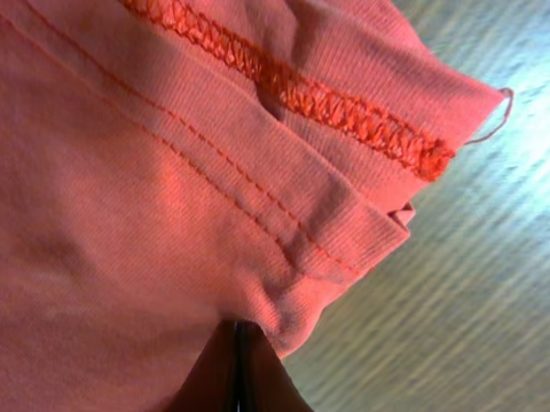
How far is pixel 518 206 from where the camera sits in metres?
0.087

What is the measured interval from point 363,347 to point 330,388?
0.050 ft

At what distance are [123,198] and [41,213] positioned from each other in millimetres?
23

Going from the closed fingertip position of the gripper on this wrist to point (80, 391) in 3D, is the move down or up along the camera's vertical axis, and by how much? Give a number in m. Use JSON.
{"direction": "down", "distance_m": 0.021}

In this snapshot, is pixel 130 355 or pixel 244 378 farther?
pixel 130 355

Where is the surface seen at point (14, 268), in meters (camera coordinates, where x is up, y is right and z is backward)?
(-0.017, -0.072, -0.096)

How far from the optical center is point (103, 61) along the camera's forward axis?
0.082 metres

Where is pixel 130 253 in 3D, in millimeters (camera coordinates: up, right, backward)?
(-12, -37, -92)

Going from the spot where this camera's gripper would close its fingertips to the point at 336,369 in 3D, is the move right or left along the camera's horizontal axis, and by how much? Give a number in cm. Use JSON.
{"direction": "right", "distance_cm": 2.5}

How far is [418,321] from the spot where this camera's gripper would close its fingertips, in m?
0.045

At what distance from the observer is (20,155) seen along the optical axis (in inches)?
3.48

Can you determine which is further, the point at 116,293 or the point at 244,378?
the point at 116,293

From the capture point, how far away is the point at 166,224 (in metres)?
0.090

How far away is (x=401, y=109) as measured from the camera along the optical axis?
0.079 m

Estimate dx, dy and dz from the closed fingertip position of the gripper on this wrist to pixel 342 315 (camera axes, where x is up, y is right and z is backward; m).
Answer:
(0.007, 0.026, 0.000)

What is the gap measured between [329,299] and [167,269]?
0.041 meters

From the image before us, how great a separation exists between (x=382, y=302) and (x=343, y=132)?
4.3 cm

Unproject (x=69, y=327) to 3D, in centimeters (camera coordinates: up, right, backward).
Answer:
(-3.5, -5.8, -10.0)

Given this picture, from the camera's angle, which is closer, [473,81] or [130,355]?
[473,81]

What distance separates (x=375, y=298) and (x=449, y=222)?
25 millimetres

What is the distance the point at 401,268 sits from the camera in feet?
0.298

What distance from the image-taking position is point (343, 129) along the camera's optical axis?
81 millimetres

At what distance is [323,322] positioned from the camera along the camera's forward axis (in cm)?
9.5

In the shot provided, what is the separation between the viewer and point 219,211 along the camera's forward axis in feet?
0.290

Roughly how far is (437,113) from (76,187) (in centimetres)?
8.5
